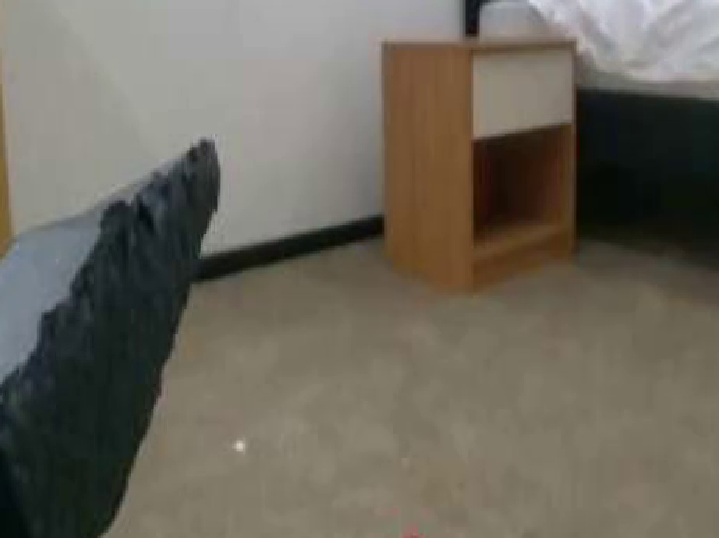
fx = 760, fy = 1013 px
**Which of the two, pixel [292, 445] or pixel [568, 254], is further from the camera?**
pixel [568, 254]

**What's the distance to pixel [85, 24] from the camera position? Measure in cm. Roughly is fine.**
179

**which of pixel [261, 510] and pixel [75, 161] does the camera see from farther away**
pixel [75, 161]

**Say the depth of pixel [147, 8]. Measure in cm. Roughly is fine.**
186

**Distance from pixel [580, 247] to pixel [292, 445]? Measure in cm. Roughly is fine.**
117

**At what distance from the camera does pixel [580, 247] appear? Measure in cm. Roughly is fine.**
211

